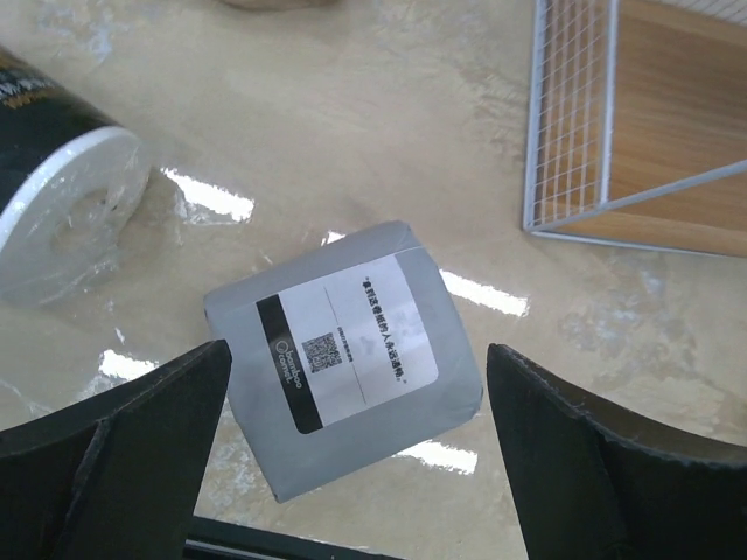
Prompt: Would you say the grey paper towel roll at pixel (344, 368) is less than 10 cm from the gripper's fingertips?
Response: yes

